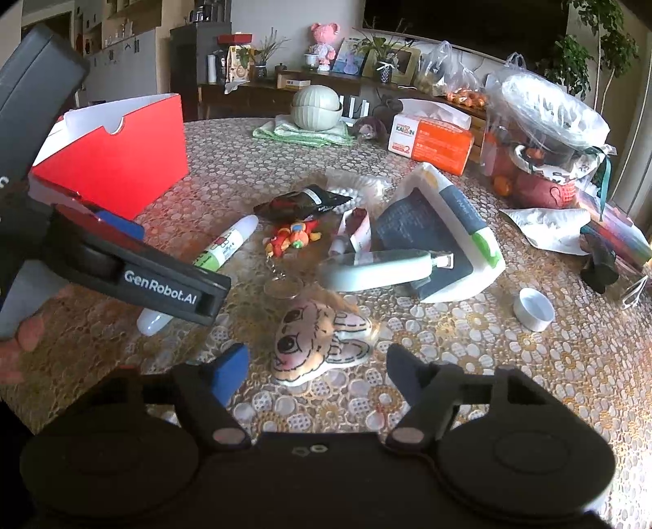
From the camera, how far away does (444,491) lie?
1.57 inches

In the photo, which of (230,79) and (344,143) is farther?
(230,79)

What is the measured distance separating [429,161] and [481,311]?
11.86 inches

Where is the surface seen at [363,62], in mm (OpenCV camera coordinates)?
(268, -1355, 1541)

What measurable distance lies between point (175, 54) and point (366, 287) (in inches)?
111.98

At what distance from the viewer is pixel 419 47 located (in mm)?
1326

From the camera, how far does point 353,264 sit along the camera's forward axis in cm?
18.9

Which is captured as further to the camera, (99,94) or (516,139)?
(99,94)

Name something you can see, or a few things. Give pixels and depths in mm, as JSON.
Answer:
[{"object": "small white cap", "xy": [534, 309], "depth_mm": 210}, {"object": "plush face toy", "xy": [314, 338], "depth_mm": 148}, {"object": "tissue box", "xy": [432, 140], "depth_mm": 407}]

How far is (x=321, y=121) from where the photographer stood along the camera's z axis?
1.494 feet

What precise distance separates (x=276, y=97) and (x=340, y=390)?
1.982m

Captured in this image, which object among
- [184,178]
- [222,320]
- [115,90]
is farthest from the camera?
[115,90]

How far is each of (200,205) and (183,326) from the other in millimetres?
157

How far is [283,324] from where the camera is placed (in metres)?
0.163

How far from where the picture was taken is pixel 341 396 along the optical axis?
0.158 metres

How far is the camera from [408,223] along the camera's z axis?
0.237 m

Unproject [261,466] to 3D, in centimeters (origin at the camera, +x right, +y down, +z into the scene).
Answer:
(-1.1, 3.5, 4.8)

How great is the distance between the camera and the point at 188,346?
17.0 cm
